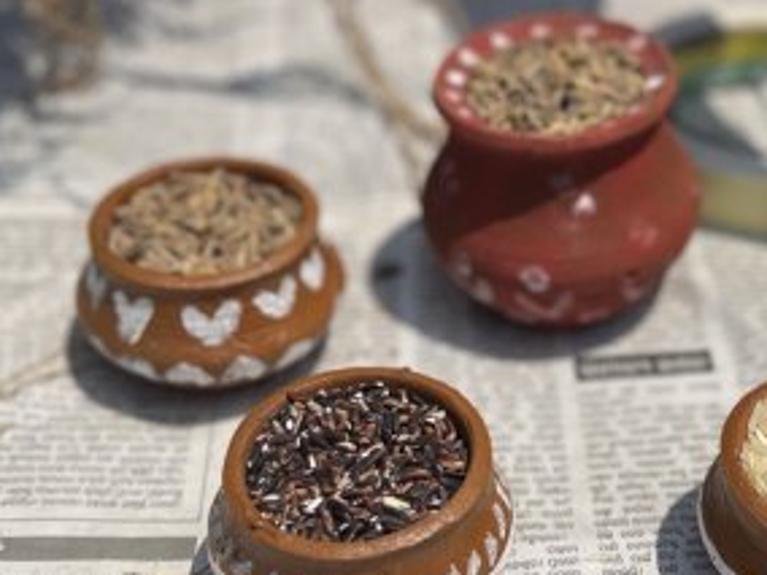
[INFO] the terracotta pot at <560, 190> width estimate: 0.074 m.
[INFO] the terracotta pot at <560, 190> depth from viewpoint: 0.519 m.
